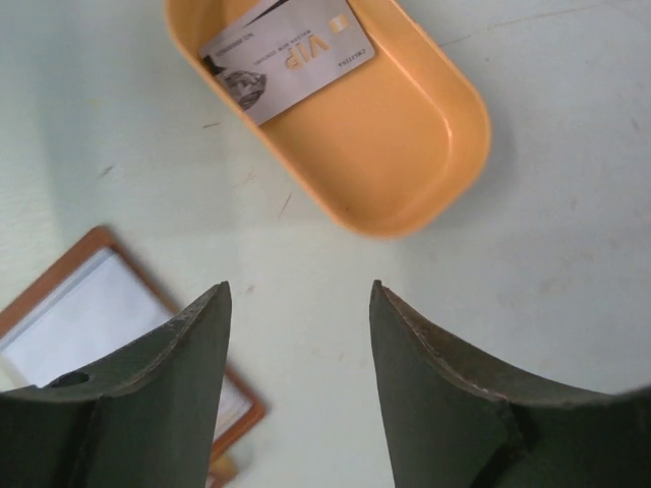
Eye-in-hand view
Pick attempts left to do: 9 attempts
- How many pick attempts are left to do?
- 9 attempts
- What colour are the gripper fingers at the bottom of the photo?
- Dark grey or black
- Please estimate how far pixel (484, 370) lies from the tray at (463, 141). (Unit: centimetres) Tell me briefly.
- A string stretched from pixel (484, 370) to the tray at (463, 141) would measure 20.8 centimeters.
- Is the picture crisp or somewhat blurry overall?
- Somewhat blurry
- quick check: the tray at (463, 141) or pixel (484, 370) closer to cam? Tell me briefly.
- Depth-wise, of the tray at (463, 141) and pixel (484, 370), the nearer is pixel (484, 370).
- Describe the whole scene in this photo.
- An orange tray with rounded corners sits on a pale, scuffed surface and holds a light-coloured card marked VIP. At the lower left is a white rectangular panel with a brown frame, partly hidden by the gripper. Two dark gripper fingers reach in from the bottom of the view.
